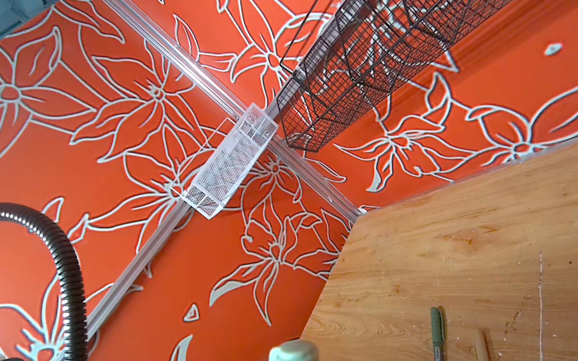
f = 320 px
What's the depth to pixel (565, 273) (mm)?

375

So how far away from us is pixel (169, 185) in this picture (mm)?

822

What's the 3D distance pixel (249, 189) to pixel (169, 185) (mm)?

210

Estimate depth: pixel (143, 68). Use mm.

886

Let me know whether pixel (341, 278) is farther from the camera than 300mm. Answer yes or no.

yes

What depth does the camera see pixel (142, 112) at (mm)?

849

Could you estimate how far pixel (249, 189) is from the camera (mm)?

913

